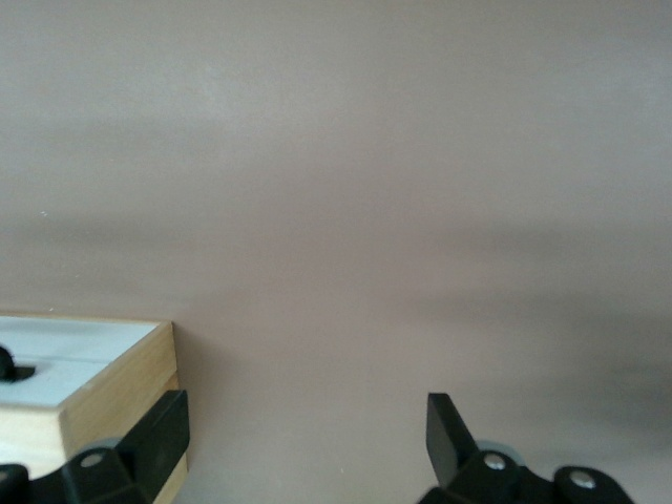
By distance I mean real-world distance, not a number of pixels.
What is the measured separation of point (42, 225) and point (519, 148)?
60.7 centimetres

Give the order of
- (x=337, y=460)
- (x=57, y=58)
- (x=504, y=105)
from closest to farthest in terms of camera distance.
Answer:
(x=504, y=105) → (x=57, y=58) → (x=337, y=460)

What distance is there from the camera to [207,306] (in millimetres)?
541

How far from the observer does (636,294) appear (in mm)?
481

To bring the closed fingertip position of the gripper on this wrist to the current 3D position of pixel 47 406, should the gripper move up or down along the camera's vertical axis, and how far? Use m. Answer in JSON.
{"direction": "down", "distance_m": 0.081}

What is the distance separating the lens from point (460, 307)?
50.7 cm

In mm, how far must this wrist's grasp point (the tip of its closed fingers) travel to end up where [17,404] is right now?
361

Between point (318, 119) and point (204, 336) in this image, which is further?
point (204, 336)

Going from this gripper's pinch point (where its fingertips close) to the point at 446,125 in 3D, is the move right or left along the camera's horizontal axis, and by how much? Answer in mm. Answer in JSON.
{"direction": "right", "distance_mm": 132}

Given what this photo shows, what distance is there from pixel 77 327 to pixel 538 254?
0.591m

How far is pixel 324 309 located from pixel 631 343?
15.06 inches

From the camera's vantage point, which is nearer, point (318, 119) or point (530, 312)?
point (318, 119)

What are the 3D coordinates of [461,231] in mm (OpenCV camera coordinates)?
(146, -26, 483)

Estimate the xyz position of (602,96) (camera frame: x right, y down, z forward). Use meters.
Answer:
(0.282, -0.169, 0.431)

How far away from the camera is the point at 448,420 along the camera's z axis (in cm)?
12.5

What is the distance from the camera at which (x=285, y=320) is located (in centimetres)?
53.5

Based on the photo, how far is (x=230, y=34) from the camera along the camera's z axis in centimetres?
45.2

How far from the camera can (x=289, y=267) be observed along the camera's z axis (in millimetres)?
516

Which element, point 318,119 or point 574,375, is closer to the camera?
point 318,119

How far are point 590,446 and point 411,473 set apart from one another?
24.3 centimetres

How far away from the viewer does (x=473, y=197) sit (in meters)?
0.472

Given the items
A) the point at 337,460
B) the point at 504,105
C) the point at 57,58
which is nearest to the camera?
the point at 504,105

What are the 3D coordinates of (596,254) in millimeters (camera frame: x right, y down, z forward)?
(304, 1, 474)

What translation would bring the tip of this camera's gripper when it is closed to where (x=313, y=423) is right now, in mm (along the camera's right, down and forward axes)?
(-25, 180, 407)

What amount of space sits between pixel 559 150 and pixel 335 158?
0.251m

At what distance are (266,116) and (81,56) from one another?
0.758ft

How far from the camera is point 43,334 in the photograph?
507 mm
